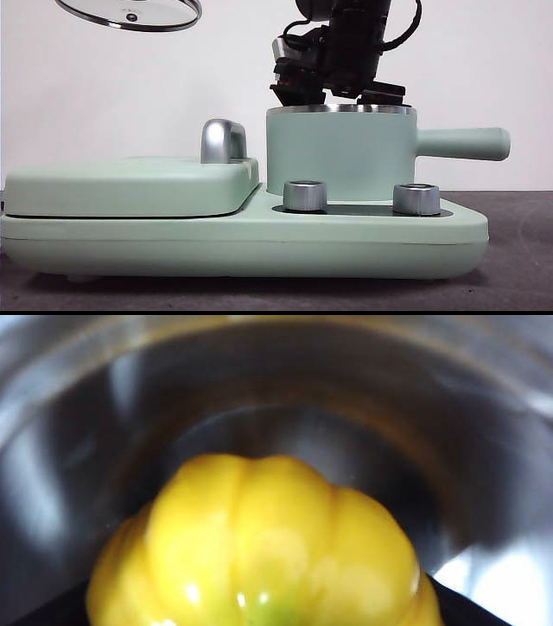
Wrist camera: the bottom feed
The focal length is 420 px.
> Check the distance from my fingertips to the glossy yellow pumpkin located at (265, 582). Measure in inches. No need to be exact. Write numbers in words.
two inches
